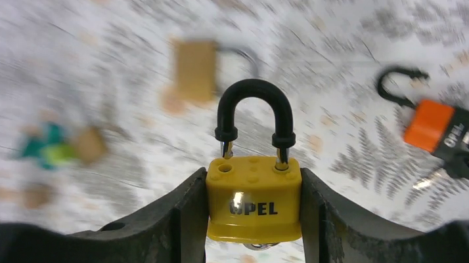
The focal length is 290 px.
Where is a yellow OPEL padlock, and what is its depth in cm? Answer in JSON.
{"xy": [253, 182], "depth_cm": 12.5}
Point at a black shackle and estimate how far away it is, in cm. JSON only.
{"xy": [251, 87], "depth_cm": 11.9}
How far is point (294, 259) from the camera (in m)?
0.333
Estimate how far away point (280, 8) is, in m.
0.288
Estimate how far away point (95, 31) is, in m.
0.372
